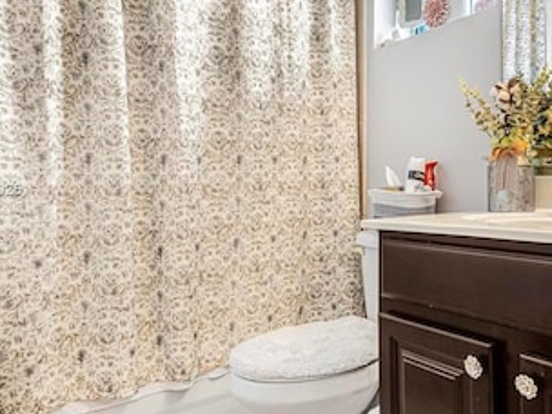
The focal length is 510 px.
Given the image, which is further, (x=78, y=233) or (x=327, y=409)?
(x=78, y=233)

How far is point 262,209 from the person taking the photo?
82.5 inches

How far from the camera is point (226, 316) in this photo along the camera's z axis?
2041 mm

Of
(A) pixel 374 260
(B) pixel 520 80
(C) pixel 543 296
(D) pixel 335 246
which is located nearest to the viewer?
(C) pixel 543 296

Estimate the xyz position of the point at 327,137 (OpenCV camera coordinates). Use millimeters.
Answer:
(237, -305, 2205)

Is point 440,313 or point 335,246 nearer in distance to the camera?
point 440,313

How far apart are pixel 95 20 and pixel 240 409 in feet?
4.99

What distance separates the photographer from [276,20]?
2107 millimetres

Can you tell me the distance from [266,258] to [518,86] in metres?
1.18

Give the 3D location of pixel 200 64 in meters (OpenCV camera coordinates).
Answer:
(-0.26, -0.53, 1.97)

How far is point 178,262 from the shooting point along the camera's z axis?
1938 millimetres

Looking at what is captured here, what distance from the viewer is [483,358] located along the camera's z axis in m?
0.96

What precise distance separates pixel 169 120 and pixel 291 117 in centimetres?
50

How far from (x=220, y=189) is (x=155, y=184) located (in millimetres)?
236

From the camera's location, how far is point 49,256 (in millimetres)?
1765

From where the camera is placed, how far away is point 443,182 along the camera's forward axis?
5.94 feet

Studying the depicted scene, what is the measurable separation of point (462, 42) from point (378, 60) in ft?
1.64

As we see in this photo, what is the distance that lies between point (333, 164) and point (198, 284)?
739 mm

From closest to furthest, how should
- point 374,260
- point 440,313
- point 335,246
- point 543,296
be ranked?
point 543,296, point 440,313, point 374,260, point 335,246

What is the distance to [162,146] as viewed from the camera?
191cm

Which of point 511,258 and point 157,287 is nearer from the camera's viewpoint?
point 511,258

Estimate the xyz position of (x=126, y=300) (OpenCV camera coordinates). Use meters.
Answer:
(-0.48, 0.31, 1.85)

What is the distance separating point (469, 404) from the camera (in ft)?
3.26
